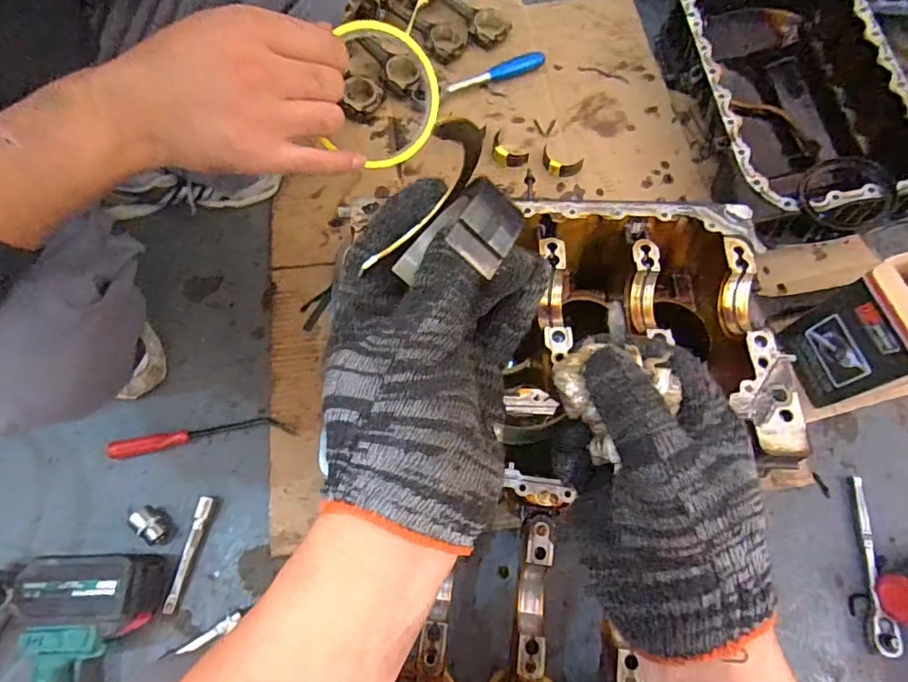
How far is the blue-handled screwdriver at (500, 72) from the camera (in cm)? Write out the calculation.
Opposite edges: (443, 91), (545, 57)
True size across the line of sight ≈ 18.3 cm
Apparent size = √((545 − 443)² + (91 − 57)²) = 108 px
Focal length ≈ 530 px
Distance = focal length × true size / apparent size = 530 × 18.3 / 108 = 89.8 cm
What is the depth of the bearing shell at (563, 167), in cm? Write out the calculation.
Opposite edges: (542, 156), (581, 169)
True size across the line of sight ≈ 6.5 cm
Apparent size = √((581 − 542)² + (169 − 156)²) = 41 px
Distance = focal length × true size / apparent size = 530 × 6.5 / 41 = 84.0 cm
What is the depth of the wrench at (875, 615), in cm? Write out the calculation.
Opposite edges: (847, 477), (895, 659)
True size across the line of sight ≈ 22.1 cm
Apparent size = √((895 − 847)² + (659 − 477)²) = 188 px
Distance = focal length × true size / apparent size = 530 × 22.1 / 188 = 62.3 cm
